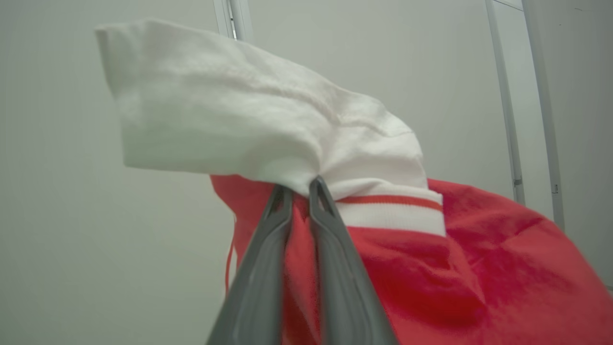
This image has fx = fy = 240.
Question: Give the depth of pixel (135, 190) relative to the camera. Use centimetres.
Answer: Approximately 39.6 centimetres.

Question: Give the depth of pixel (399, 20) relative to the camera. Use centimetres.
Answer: Approximately 68.2 centimetres.

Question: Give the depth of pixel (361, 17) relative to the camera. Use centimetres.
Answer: Approximately 62.7 centimetres.

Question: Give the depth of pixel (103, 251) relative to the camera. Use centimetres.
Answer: Approximately 37.5 centimetres.

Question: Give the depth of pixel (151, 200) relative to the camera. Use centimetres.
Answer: Approximately 40.5 centimetres.

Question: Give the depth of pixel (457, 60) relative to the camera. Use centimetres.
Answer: Approximately 79.0 centimetres.

